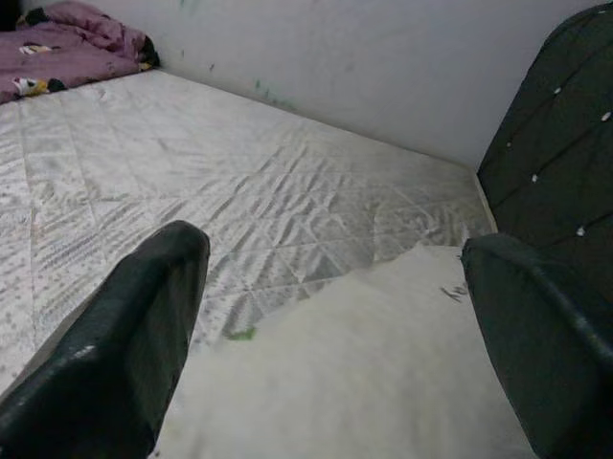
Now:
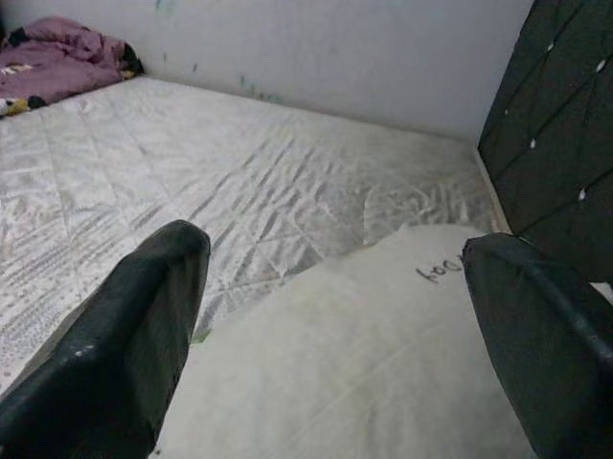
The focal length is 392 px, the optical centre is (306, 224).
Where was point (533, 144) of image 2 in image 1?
[534, 179]
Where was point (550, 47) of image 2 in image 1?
[557, 91]
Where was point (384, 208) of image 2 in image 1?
[392, 225]
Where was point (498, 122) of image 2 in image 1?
[500, 153]
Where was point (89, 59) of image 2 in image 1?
[107, 47]
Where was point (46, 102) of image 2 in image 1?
[65, 87]
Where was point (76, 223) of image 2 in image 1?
[103, 212]
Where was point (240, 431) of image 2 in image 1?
[299, 421]
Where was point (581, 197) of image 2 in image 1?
[580, 233]
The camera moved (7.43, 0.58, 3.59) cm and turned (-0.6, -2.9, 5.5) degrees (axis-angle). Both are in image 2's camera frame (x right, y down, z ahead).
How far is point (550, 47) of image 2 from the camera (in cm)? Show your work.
In image 1: (557, 91)
Lens distortion: small
Corrected for the turn = (557, 91) rotated by (0.6, 2.9, -5.5) degrees = (572, 56)
Parallax in x = 572 - 550 = 22 px
Pixels from centre = 572 - 306 = 266 px
Depth = (focal length * move right - pixels from centre * move ahead) / parallax = (392 * 7.43 - 266 * 3.59) / 22 = (2912.56 - 954.94) / 22 = 1957.62 / 22 = 89.0 cm
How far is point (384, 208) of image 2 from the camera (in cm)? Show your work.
In image 1: (392, 225)
Lens distortion: small
Corrected for the turn = (392, 225) rotated by (0.6, 2.9, -5.5) degrees = (413, 212)
Parallax in x = 413 - 384 = 29 px
Pixels from centre = 413 - 306 = 107 px
Depth = (focal length * move right - pixels from centre * move ahead) / parallax = (392 * 7.43 - 107 * 3.59) / 29 = (2912.56 - 384.13) / 29 = 2528.43 / 29 = 87.2 cm
